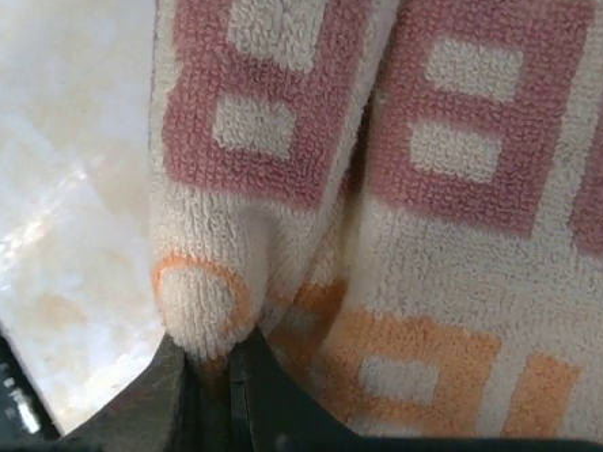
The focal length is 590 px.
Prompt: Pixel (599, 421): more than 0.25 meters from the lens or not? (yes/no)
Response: No

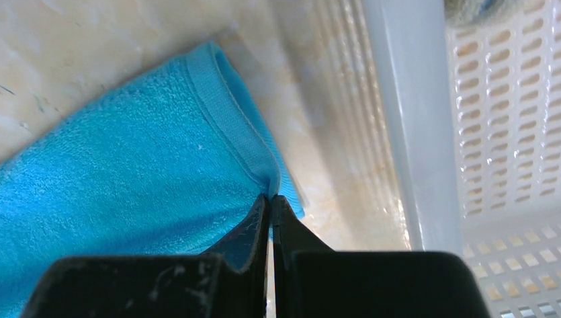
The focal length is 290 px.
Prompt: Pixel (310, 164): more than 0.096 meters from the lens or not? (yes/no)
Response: Yes

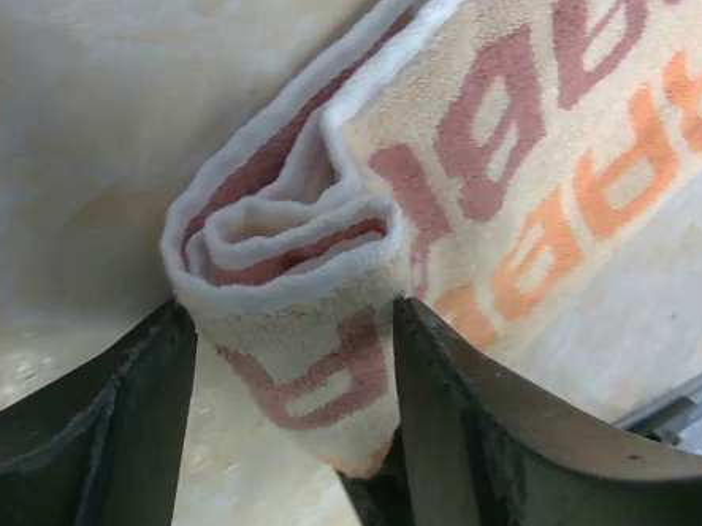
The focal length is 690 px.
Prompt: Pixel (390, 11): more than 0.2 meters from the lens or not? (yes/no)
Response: No

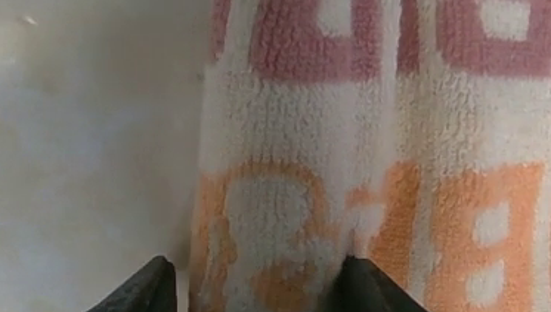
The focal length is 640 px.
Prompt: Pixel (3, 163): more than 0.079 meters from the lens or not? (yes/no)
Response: Yes

